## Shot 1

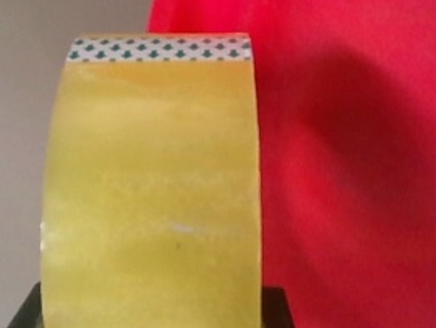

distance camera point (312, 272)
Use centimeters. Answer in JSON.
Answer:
{"value_cm": 24}
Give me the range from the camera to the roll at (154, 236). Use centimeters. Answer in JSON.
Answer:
{"value_cm": 13}
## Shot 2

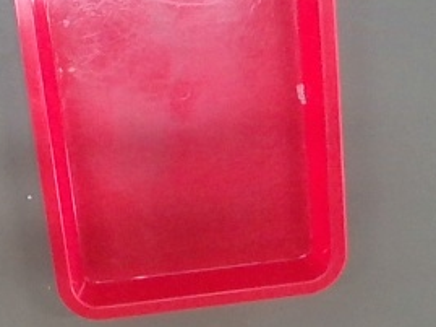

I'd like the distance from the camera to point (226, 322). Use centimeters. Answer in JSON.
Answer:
{"value_cm": 62}
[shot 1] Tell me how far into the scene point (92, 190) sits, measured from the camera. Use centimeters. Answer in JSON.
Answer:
{"value_cm": 13}
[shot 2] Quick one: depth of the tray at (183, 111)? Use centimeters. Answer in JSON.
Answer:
{"value_cm": 56}
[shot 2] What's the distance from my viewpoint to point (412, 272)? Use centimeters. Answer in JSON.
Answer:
{"value_cm": 63}
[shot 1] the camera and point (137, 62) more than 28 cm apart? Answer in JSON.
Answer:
{"value": false}
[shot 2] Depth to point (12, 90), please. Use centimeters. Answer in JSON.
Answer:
{"value_cm": 54}
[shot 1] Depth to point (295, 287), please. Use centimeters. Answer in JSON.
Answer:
{"value_cm": 25}
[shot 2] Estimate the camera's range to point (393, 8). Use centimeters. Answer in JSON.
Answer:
{"value_cm": 58}
